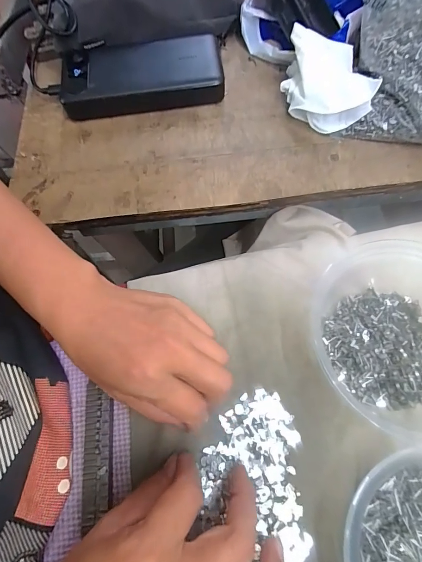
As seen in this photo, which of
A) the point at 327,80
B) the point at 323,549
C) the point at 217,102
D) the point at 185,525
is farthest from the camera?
the point at 217,102

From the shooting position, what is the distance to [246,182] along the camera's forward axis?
0.955 feet

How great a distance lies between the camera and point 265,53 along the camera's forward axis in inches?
13.35

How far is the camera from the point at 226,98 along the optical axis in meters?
0.332

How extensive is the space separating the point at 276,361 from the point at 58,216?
0.222 m

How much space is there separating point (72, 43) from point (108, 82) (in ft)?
0.184

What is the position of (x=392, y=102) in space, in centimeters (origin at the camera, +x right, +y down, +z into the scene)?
(15.2, -15.0, 27.8)

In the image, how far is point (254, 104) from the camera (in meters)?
0.325

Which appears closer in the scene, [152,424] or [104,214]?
[152,424]

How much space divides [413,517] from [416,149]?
285mm

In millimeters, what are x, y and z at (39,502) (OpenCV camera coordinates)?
(-114, 148, 220)

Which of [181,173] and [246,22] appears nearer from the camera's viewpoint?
[181,173]

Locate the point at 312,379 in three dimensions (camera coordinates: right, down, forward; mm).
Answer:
(78, 76, 253)

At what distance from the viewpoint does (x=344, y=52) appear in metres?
0.294

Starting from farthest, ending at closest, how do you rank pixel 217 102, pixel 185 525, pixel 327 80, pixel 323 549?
1. pixel 217 102
2. pixel 327 80
3. pixel 323 549
4. pixel 185 525

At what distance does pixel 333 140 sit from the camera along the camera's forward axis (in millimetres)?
302

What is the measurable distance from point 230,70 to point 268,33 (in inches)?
2.07

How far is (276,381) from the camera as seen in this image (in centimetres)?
25.3

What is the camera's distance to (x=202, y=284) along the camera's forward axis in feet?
0.959

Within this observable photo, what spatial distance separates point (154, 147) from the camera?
1.024 feet

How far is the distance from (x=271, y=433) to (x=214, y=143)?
25.2 cm

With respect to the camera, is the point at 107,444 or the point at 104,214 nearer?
the point at 107,444

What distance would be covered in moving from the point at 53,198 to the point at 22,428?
191mm
